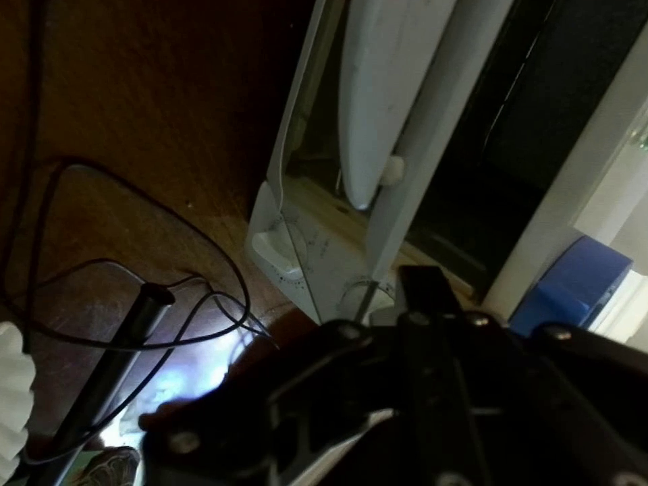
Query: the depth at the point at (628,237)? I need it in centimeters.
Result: 185.6
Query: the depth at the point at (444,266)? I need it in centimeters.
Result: 28.2
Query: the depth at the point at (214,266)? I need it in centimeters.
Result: 38.5
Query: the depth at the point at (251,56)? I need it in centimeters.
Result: 30.0
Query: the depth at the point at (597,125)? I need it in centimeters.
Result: 20.6
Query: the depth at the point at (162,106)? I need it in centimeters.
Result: 27.6
